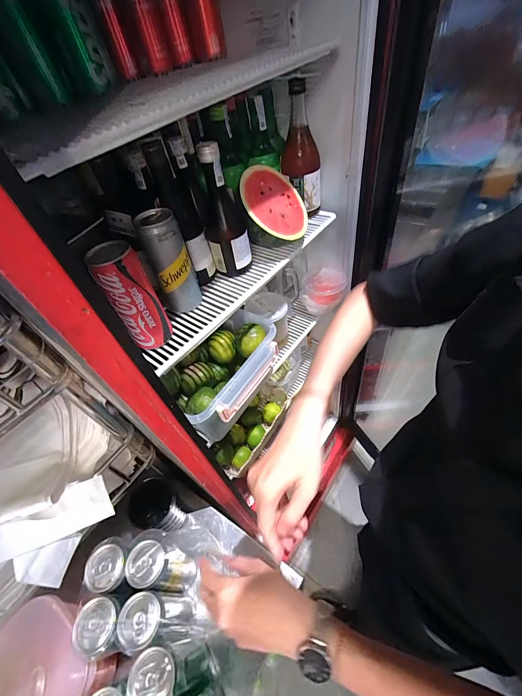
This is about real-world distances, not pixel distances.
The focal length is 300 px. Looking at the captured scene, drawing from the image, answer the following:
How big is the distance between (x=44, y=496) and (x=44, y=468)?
2.07 inches

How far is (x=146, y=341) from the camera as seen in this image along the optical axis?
424 millimetres

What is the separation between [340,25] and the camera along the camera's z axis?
40.9 cm

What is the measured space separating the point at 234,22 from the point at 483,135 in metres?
1.568

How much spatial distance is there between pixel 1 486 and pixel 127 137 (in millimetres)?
497

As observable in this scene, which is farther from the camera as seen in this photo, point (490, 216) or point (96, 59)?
point (490, 216)

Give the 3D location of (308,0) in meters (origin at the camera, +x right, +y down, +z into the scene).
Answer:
(0.068, -0.501, 0.430)

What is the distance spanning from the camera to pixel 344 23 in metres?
0.411

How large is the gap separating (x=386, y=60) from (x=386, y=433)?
48.56 inches

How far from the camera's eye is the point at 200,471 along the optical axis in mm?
467

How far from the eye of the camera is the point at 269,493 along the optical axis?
298mm

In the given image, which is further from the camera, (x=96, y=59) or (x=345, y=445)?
(x=345, y=445)

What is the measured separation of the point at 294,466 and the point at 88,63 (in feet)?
2.154

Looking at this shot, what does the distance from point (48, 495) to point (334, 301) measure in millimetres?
648

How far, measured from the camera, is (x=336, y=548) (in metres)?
1.143

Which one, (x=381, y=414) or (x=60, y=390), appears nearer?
(x=60, y=390)

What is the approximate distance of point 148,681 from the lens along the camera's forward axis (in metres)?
0.334

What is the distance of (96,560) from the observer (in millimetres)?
416

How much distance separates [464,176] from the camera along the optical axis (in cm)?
142.5

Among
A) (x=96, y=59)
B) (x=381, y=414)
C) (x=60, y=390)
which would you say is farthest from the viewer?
(x=381, y=414)

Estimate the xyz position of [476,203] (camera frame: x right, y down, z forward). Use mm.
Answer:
(1085, -726, 1501)

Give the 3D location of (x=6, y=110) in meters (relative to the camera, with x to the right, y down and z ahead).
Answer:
(-0.366, -0.341, 0.428)

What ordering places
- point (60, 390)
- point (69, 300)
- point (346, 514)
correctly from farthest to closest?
point (346, 514) > point (60, 390) > point (69, 300)
